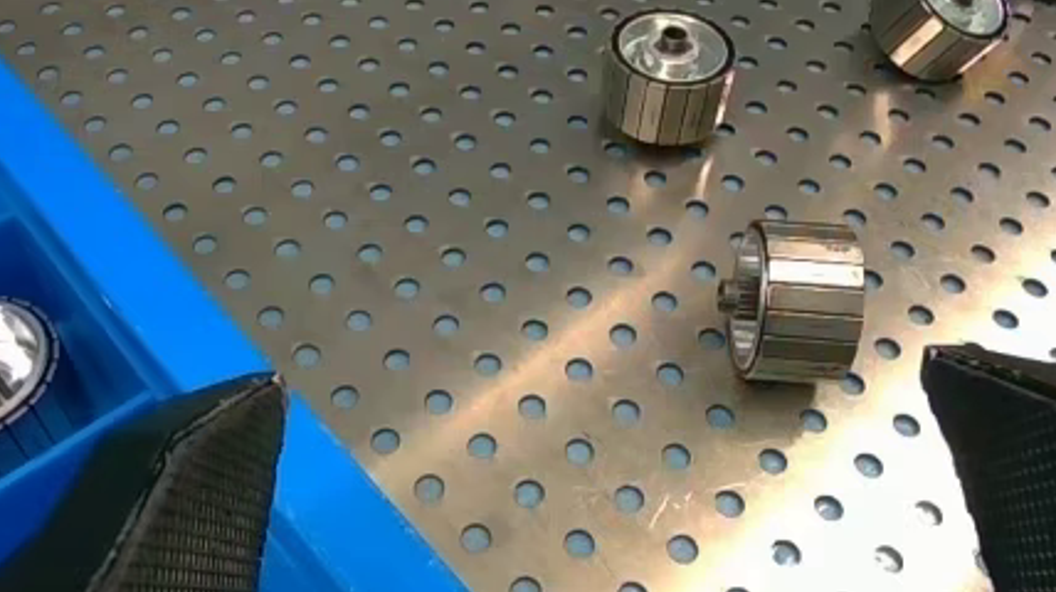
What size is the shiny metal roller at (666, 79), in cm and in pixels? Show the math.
Physical size ≈ 3.9 cm
Edge pixels: (660, 145), (674, 13)
Apparent size = √((674 - 660)² + (145 - 13)²) = 133 px
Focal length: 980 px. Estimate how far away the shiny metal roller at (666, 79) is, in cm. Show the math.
Distance from the camera = focal length × physical size / apparent size = 980 × 3.9 / 133 = 28.7 cm
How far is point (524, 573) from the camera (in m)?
0.198
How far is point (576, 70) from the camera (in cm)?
29.7
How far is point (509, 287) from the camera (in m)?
0.244
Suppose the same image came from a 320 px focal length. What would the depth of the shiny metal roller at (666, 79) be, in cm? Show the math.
Distance from the camera = focal length × physical size / apparent size = 320 × 3.9 / 133 = 9.4 cm
